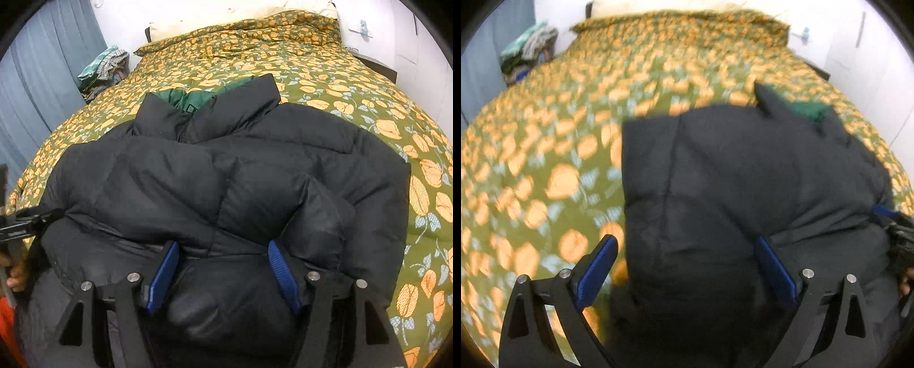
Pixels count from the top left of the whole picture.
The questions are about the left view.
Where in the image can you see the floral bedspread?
(368, 94)

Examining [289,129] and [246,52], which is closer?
[289,129]

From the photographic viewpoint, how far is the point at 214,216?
0.358 feet

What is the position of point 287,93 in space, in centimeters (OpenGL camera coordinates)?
(11.1, 17.7, -24.9)

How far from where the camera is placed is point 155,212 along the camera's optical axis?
111 mm

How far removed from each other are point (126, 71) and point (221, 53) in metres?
1.703

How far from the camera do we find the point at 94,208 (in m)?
0.121

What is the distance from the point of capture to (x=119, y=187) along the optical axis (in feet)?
0.398

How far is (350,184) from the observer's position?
10.1cm

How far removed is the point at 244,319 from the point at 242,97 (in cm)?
21.3

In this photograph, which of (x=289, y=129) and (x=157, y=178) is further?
(x=289, y=129)

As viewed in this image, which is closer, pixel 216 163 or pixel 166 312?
pixel 166 312

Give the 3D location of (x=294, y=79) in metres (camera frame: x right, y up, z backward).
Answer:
(0.150, 0.243, -0.282)

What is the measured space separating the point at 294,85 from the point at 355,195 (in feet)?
0.891

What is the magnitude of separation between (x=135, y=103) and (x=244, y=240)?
0.522m

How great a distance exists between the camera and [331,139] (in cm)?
12.9

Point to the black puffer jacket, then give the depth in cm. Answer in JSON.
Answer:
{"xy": [226, 181], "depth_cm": 10.9}

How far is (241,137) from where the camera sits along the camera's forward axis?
0.162 meters

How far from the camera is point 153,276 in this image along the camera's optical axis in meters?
0.071
